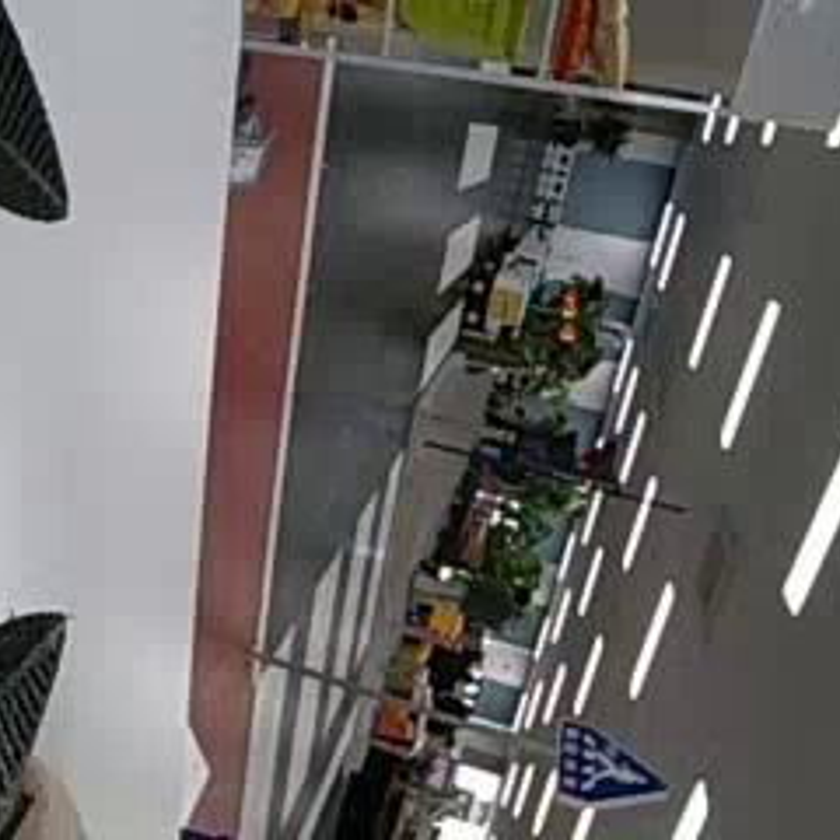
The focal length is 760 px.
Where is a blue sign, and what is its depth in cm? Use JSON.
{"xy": [600, 771], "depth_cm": 326.9}
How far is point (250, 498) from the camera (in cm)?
327.7
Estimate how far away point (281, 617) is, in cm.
419.7
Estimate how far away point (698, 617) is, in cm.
606.8
